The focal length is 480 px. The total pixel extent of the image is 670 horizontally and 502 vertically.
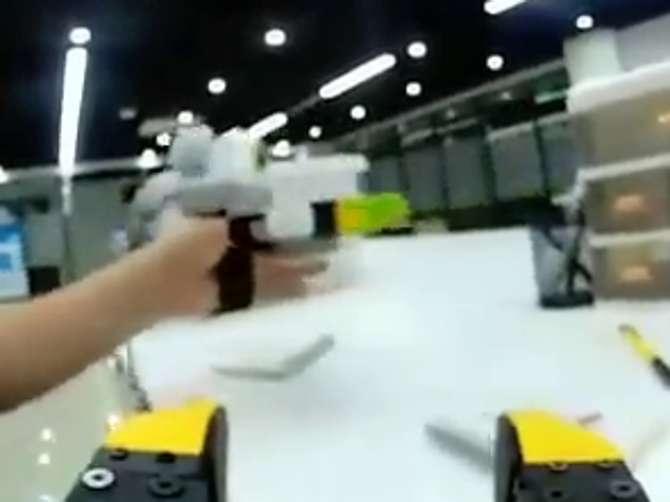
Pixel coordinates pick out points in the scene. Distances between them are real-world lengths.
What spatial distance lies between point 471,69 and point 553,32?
107.7cm

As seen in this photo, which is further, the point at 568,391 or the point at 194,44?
the point at 194,44

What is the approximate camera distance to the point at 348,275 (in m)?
0.930

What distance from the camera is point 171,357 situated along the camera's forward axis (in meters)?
0.567

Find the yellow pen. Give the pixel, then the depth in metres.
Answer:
[646, 355], 0.293 metres

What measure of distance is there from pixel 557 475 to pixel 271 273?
0.334m

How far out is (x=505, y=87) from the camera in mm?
5101

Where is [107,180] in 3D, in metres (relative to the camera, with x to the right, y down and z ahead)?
(-3.031, -0.855, 5.864)

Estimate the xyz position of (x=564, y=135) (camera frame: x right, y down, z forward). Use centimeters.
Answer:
(255.5, -124.8, 482.6)

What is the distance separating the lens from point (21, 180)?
18.101 ft

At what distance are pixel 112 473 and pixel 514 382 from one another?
0.311 m

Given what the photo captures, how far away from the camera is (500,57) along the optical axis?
4.990 m

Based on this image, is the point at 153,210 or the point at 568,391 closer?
the point at 568,391

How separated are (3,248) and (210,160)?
22.083 feet

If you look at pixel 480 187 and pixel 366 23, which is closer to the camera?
pixel 366 23

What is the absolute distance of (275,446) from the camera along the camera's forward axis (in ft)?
0.984

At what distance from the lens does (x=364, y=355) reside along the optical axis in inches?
18.81

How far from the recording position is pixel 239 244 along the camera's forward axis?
366mm
